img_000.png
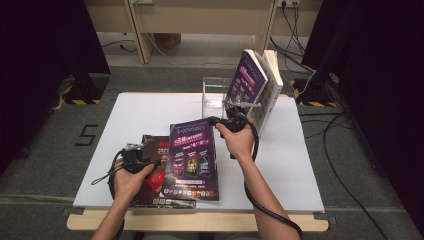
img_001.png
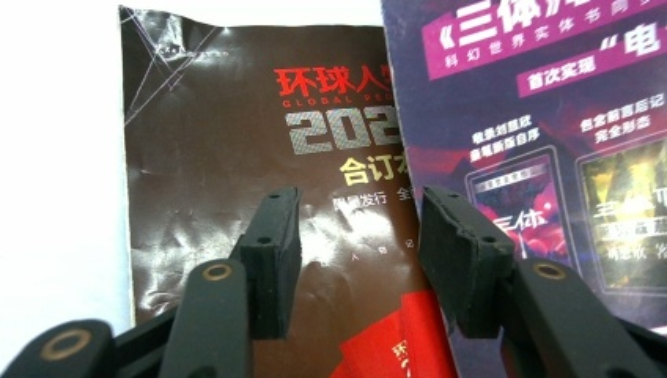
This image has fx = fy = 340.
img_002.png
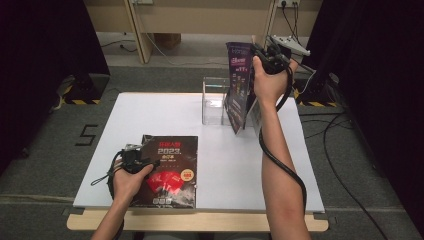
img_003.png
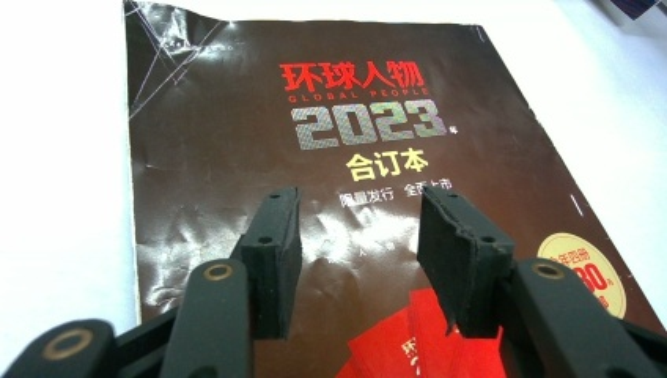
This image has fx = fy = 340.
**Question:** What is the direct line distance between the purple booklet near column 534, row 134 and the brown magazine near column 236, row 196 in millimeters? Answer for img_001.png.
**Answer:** Around 117mm

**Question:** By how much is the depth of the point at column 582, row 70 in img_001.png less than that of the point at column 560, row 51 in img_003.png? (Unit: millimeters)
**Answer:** 122mm

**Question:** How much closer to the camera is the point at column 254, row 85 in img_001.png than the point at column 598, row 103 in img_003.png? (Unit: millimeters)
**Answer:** 64mm

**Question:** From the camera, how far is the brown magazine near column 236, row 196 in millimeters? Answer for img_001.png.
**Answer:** Around 135mm

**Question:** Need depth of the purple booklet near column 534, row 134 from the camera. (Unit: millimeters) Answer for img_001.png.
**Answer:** Around 128mm

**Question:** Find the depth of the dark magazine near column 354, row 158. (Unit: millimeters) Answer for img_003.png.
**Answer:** Around 152mm

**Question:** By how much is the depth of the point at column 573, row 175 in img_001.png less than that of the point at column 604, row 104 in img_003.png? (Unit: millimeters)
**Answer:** 103mm

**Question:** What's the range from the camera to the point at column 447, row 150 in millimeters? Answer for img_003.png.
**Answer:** Around 167mm

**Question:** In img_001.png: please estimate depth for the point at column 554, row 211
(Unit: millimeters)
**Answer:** Around 125mm

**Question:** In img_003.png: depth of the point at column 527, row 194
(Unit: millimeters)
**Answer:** Around 169mm

